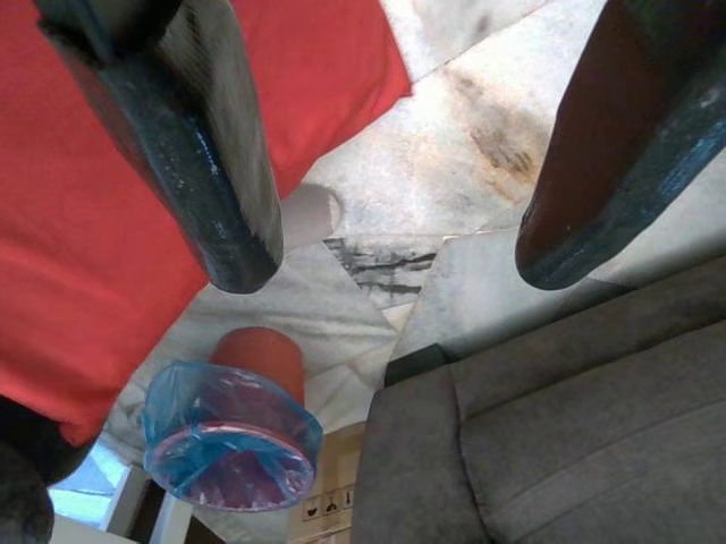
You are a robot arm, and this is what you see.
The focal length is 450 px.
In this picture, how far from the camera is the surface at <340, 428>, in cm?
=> 110.7
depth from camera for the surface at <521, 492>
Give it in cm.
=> 59.1
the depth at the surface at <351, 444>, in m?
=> 1.060
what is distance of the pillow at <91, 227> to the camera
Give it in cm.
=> 37.5
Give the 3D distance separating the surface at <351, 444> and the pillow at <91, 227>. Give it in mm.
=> 840
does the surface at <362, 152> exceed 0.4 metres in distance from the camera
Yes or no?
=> Yes.
